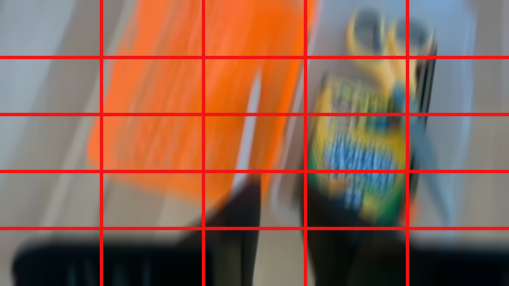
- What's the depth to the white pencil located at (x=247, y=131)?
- 8.9 inches
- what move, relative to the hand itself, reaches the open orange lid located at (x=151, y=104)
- left: 4.1 inches, up: 0.5 inches, forward: 5.1 inches
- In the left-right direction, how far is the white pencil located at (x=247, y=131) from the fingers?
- left: 0.7 inches
